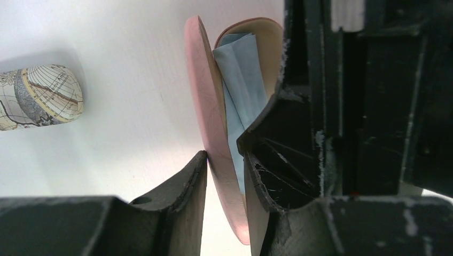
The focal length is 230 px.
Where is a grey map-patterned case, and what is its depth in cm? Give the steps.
Position in the image: (41, 101)
Edges: (35, 67), (42, 125)
Apparent span = sqrt((42 - 35)^2 + (125 - 67)^2) = 58 px
Physical span: about 5.8 cm
Depth = focal length * physical span / apparent span = 230 * 5.8 / 58 = 23.0 cm
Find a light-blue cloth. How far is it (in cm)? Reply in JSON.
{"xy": [236, 58], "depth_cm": 18.2}
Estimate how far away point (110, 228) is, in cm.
3.3
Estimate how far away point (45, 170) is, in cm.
28.9
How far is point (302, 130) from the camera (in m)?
0.102
